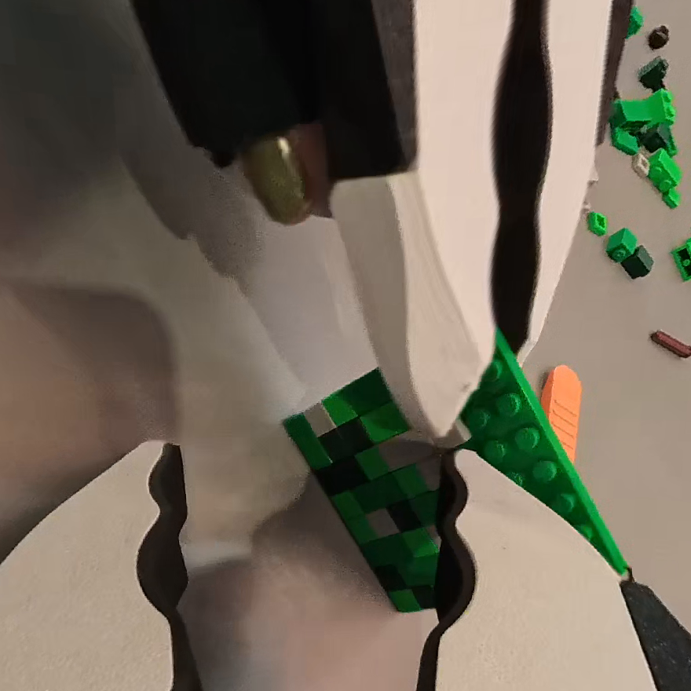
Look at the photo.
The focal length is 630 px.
Which is closest to the camera between the point at (461, 380) and the point at (257, 239)?
a: the point at (461, 380)
b: the point at (257, 239)
Answer:
a: the point at (461, 380)
Work out which of the point at (235, 142) and the point at (579, 672) is closer to the camera.
a: the point at (235, 142)
b: the point at (579, 672)
Answer:
b: the point at (579, 672)
How far is the point at (220, 530) from where the picture was taken?
a: 32.6 cm
b: 14.9 cm
c: 6.8 cm
d: 71.4 cm
Answer:
b: 14.9 cm
In terms of depth, which comes first from the camera: the point at (178, 513) or the point at (686, 410)?
a: the point at (686, 410)
b: the point at (178, 513)
Answer:
b: the point at (178, 513)
What is the direct line distance between the point at (461, 380) and the point at (178, 513)?
a: 16.4 cm
b: 6.0 cm
c: 10.0 cm
Answer:
b: 6.0 cm
